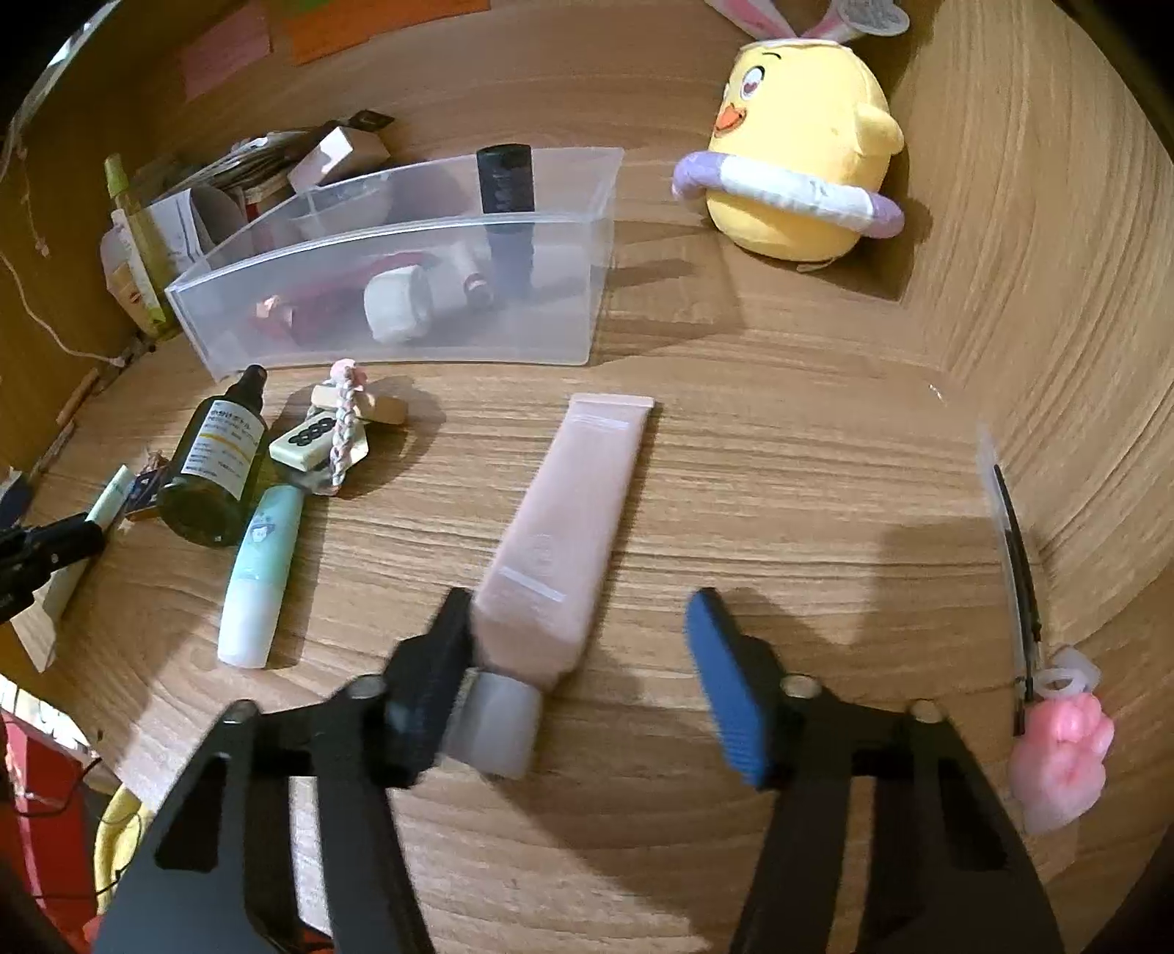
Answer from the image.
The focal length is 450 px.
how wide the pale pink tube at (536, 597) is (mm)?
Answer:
32
